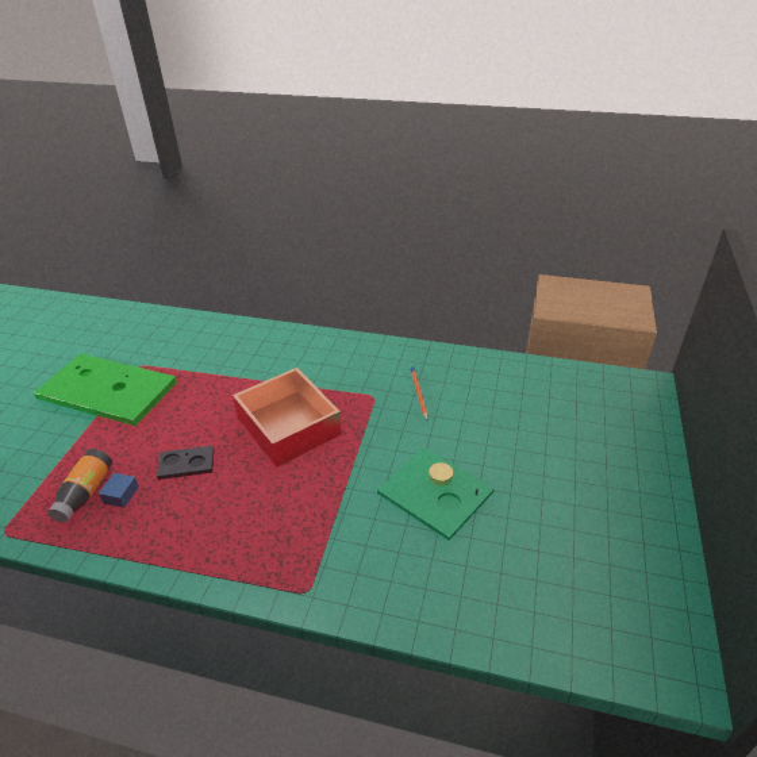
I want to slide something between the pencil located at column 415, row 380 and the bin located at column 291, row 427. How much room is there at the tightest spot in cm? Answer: 14.3 centimetres
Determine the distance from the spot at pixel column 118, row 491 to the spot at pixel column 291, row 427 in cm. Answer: 27.9 centimetres
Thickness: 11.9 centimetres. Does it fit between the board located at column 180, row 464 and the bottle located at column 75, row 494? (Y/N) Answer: N
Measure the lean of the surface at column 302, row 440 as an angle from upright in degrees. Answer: 0 degrees
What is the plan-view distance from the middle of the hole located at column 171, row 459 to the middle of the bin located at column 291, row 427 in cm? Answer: 19.3 centimetres
